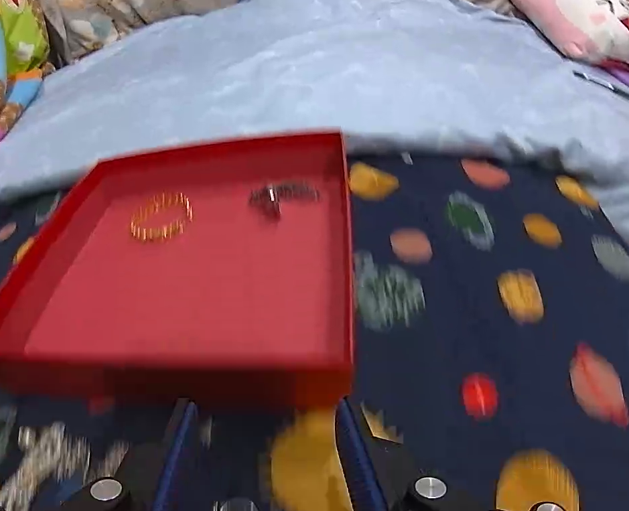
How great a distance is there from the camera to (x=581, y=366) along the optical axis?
0.698ft

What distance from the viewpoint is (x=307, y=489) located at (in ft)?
0.573

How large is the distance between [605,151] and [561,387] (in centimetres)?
31.7

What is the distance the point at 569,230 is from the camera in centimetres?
31.1

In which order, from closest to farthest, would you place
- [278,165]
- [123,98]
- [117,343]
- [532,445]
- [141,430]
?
[532,445], [141,430], [117,343], [278,165], [123,98]

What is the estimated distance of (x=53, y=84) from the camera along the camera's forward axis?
0.741 meters

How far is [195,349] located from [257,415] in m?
0.064

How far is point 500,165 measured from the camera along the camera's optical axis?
382 millimetres

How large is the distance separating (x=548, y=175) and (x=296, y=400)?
0.349 metres

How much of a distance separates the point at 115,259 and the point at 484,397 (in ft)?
0.965

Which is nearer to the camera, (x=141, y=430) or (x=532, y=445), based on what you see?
(x=532, y=445)

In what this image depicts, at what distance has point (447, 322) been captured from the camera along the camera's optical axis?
9.69 inches

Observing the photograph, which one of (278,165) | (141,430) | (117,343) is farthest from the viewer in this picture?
(278,165)

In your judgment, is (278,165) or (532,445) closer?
(532,445)

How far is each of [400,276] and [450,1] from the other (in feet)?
3.284

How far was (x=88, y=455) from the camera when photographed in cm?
19.0

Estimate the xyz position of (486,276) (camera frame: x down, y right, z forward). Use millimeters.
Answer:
(12, 121, 275)

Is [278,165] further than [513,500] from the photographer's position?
Yes

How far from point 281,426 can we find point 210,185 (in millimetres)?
252

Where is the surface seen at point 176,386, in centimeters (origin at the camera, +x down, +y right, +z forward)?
(6.4, -6.8, 19.1)

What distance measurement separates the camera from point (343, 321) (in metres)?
0.251

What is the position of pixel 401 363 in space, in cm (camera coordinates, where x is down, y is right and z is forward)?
(6.0, 5.0, 22.6)

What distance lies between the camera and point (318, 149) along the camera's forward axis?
361mm
